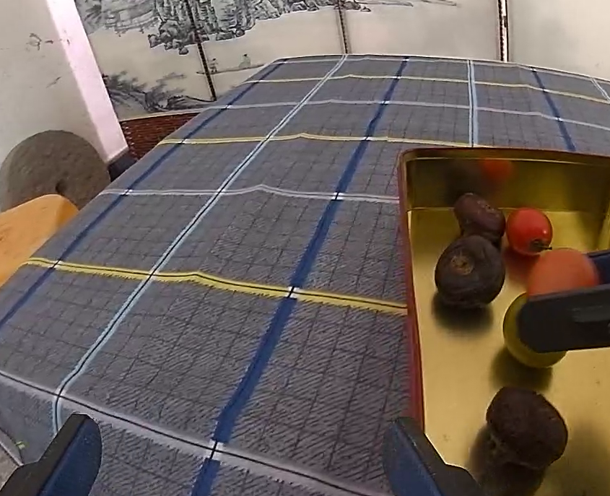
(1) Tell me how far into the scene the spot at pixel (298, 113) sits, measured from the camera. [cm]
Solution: Roughly 50.7 centimetres
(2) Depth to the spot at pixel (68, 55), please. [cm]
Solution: Roughly 150.2 centimetres
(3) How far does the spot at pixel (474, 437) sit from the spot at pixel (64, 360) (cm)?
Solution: Roughly 23.5 centimetres
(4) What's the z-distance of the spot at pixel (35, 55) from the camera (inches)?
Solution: Roughly 53.5 inches
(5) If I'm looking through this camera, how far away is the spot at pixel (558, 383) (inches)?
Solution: Roughly 7.4 inches
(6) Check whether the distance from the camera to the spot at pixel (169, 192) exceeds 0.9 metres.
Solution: No
